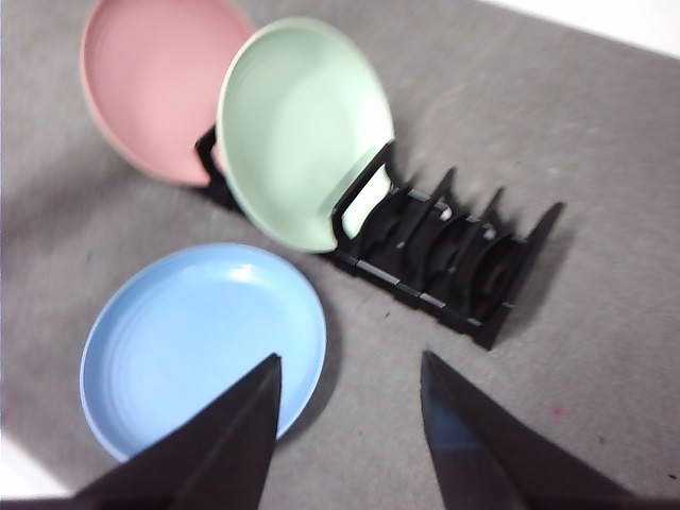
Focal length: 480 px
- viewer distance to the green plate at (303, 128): 45.8cm
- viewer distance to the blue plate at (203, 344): 42.2cm
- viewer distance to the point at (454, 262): 38.0cm
